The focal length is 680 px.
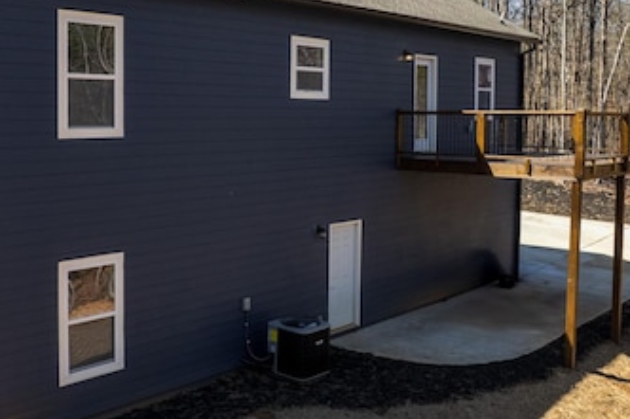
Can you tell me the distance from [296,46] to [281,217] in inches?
98.8

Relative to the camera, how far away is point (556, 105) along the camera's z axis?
31971mm

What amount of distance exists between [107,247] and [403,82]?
6613 millimetres

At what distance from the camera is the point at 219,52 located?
8584 millimetres

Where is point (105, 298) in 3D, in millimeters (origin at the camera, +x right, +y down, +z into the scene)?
(-2392, 1020, 7552)

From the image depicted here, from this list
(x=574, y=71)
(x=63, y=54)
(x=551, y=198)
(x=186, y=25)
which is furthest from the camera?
(x=574, y=71)

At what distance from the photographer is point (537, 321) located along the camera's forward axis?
12.8 meters

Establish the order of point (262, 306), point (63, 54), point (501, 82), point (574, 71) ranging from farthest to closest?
point (574, 71) → point (501, 82) → point (262, 306) → point (63, 54)

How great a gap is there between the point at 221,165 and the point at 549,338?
20.8 feet

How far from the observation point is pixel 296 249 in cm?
1013

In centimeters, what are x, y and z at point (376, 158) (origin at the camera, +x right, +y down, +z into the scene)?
(100, -88, 1161)

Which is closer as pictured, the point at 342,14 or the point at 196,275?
the point at 196,275

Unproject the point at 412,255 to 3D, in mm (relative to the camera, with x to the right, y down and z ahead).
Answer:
(1720, 797, 12847)

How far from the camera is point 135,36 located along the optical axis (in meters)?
7.51

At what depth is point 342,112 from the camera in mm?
10780

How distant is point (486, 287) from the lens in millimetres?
15205

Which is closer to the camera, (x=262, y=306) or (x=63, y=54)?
(x=63, y=54)

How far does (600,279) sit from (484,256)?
2.79 m

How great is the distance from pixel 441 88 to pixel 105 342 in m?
8.23

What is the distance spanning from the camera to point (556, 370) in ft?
34.4

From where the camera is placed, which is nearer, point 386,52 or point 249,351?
point 249,351

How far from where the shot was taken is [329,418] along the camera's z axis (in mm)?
8166

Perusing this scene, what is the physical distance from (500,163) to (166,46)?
571 cm
